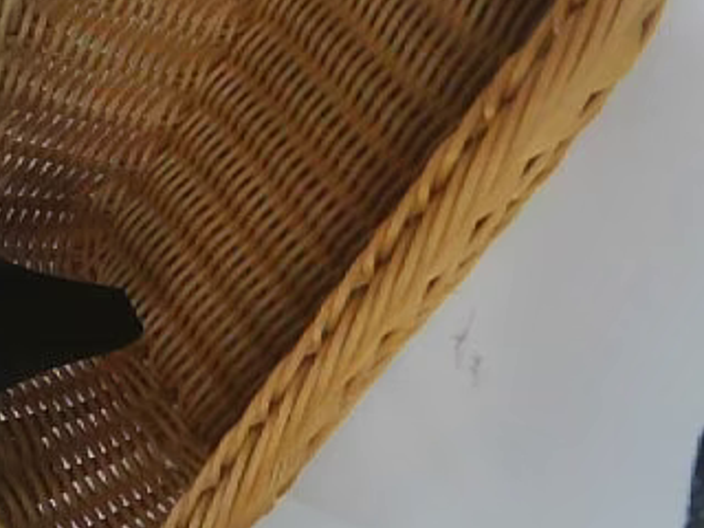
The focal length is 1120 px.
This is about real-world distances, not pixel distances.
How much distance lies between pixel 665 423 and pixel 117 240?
0.711ft

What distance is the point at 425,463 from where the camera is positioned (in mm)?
349

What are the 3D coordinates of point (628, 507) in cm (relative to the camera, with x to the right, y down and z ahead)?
(7.4, 6.5, 31.2)

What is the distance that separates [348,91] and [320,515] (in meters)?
0.139

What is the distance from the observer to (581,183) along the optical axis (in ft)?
1.053

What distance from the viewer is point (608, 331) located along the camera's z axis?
1.038 ft

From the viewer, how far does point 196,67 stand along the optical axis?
0.404 m

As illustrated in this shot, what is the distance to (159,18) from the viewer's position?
386mm

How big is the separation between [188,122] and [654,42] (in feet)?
0.569

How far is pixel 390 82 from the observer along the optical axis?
1.168 feet

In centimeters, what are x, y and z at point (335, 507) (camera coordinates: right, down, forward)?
(-0.5, 7.8, 36.9)

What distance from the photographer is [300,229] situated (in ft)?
1.230

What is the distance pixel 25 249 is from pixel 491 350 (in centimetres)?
18.7

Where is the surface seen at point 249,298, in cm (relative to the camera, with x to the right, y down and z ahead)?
(-3.5, 1.2, 38.8)

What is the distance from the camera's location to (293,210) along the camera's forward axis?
0.377 metres

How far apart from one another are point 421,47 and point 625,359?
113 mm

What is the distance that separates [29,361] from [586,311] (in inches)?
6.84

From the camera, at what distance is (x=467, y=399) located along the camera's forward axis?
13.42 inches
